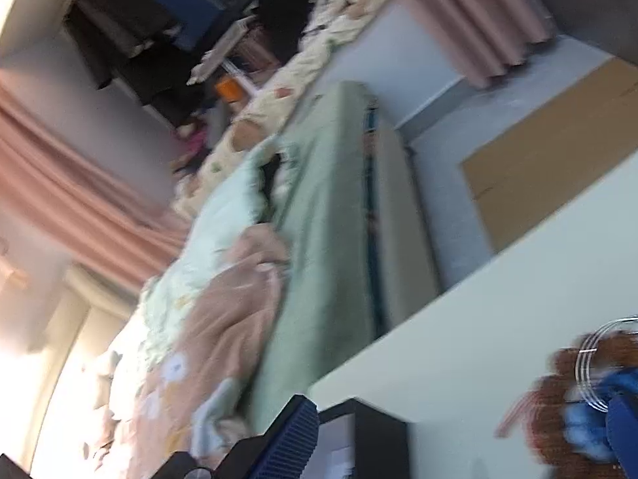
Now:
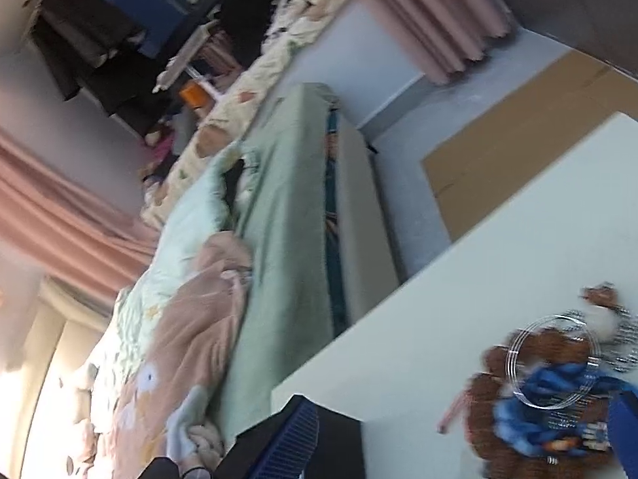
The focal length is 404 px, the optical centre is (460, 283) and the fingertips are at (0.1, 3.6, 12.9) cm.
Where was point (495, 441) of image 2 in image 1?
[566, 446]
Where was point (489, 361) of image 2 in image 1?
[558, 363]
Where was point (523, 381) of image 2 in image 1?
[596, 384]
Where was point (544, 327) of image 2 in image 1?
[615, 330]
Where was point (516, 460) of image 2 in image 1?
[588, 466]
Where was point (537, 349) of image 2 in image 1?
[609, 352]
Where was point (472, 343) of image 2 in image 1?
[535, 345]
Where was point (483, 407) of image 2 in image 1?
[551, 411]
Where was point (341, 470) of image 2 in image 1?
[384, 472]
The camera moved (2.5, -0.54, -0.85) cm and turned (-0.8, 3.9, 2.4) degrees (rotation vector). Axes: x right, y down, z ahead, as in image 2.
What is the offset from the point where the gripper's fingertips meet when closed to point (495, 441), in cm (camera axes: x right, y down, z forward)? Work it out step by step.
Same point in image 1: (566, 446)
Lens distortion: too large to triangulate
Estimated depth ≈ 20.1 cm
Right of the camera ≈ 1.8 cm
Down from the camera ≈ 8.3 cm
From the fingertips = (right, down, depth) − fingertips = (1.8, 8.3, 20.1) − (0.1, 3.6, 12.9) = (1.7, 4.7, 7.2) cm
Between the fingers? no
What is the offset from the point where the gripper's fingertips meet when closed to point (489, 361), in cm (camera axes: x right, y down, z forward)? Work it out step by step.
Same point in image 1: (558, 363)
Lens distortion: too large to triangulate
Estimated depth ≈ 23.5 cm
Right of the camera = (x − centre x) × depth / focal length = (489 − 460) × 23.5 / 404 = 1.7 cm
Down from the camera = (y − centre y) × depth / focal length = (361 − 283) × 23.5 / 404 = 4.5 cm
From the fingertips = (right, down, depth) − fingertips = (1.7, 4.5, 23.5) − (0.1, 3.6, 12.9) = (1.6, 0.9, 10.6) cm
Between the fingers? no
